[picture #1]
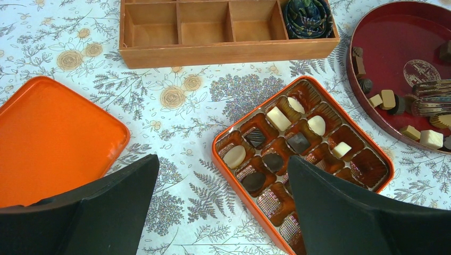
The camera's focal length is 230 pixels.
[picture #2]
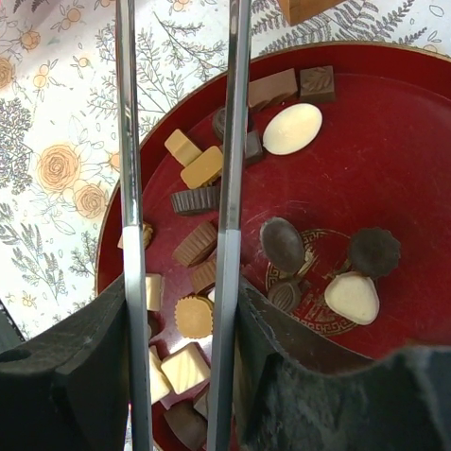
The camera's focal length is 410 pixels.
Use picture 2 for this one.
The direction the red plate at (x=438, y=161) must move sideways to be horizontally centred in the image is left.
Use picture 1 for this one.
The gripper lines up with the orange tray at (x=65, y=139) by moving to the left.
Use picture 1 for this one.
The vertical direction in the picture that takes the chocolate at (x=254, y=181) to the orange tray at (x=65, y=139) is up.
